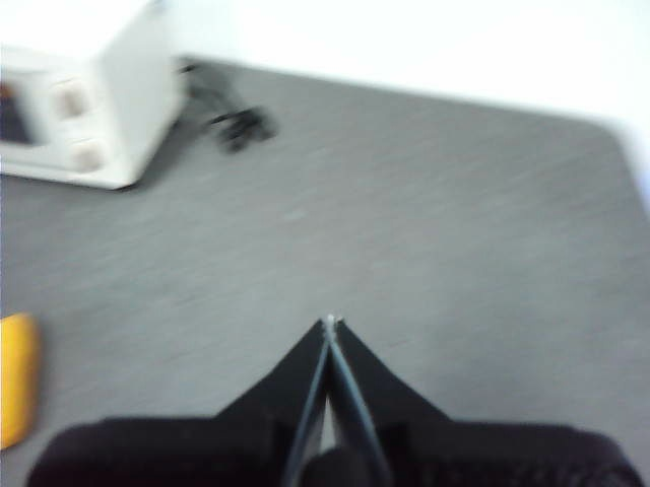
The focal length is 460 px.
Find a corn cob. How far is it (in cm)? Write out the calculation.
Location: (17, 390)
Endpoints: (20, 312), (20, 441)
Span in pixels = 441 - 312 = 129 px
Physical span ≈ 12.2 cm
Depth = focal length × physical span / span in pixels = 460 × 12.2 / 129 = 43.5 cm
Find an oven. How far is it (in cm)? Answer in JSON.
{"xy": [86, 113], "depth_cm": 47.8}
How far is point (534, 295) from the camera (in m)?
0.572
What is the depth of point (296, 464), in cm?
7.8
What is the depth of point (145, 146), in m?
0.584
